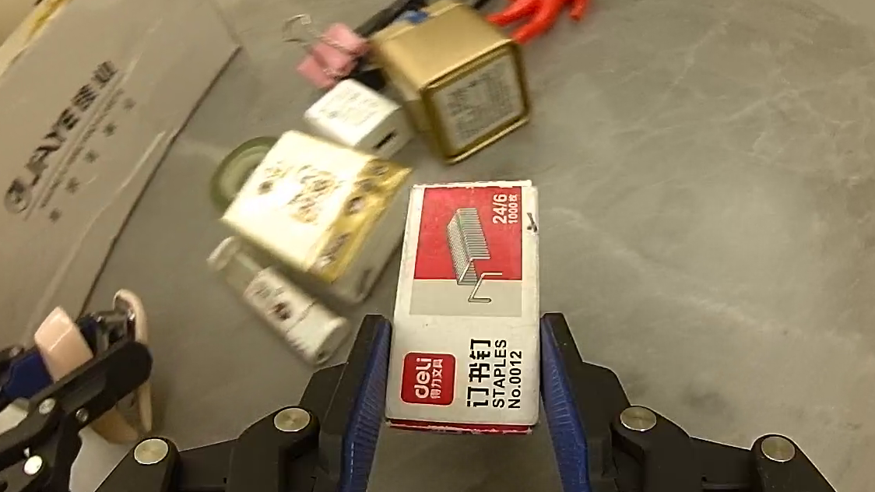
(1) What's the minimum gripper opening that fits around the box seen at (462, 370)? Use a full sentence.
Solution: The width across the box seen at (462, 370) works out to 3.7 cm.
(2) How far back from the lens is the box seen at (462, 370)? Use a full sentence.
Solution: The distance between the lens and the box seen at (462, 370) is 11.1 cm.
